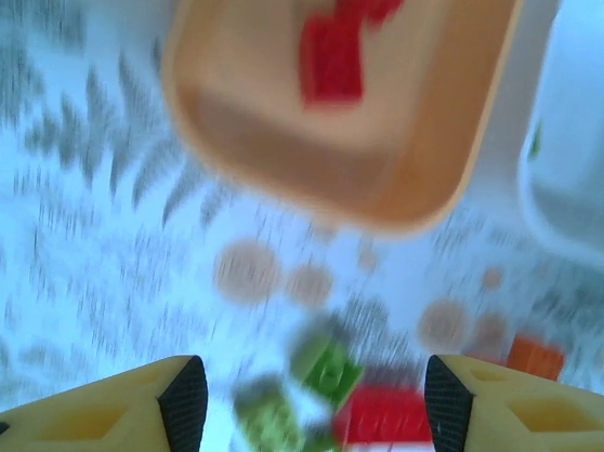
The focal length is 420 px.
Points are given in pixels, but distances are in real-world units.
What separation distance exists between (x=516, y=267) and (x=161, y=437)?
310mm

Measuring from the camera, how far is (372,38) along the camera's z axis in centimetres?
27.1

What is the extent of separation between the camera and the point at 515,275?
317mm

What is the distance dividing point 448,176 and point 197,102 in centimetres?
14.6

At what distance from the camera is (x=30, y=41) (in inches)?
8.54

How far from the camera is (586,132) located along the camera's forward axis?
332mm

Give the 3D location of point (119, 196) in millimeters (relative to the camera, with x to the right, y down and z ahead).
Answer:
(-100, -16, 232)

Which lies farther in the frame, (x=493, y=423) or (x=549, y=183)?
(x=549, y=183)

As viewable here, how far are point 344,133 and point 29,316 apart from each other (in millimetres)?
205

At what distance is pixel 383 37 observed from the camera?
0.274 meters

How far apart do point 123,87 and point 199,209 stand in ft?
0.258

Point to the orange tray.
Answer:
[283, 165]

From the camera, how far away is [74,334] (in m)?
0.227

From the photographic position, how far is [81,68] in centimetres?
22.4

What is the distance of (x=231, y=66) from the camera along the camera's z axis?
9.63 inches

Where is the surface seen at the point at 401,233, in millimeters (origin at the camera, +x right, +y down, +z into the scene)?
(50, 4, 212)

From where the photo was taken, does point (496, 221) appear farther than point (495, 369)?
Yes

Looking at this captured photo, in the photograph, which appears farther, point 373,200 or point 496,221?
point 496,221
